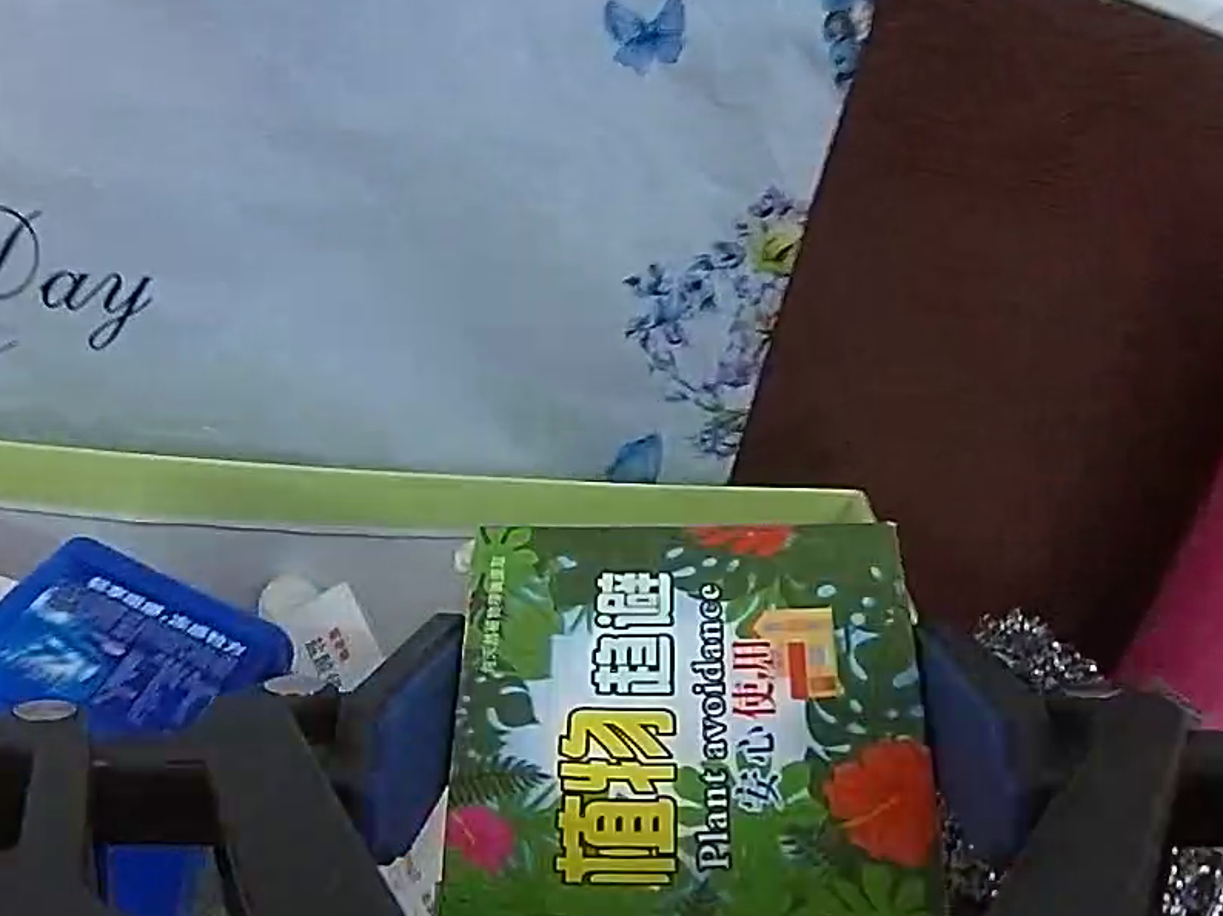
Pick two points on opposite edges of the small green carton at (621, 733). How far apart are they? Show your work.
Real span ≈ 5.6 cm
Edge pixels: (455, 735), (924, 732)
Apparent span = √((924 - 455)² + (735 - 732)²) = 469 px
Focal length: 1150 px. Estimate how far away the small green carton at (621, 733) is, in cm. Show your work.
Depth = focal length × real span / apparent span = 1150 × 5.6 / 469 = 13.7 cm
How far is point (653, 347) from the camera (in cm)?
28.5
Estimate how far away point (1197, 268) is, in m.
0.313
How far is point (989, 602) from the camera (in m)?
0.367
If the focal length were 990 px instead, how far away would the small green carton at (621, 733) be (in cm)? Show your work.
Depth = focal length × real span / apparent span = 990 × 5.6 / 469 = 11.8 cm
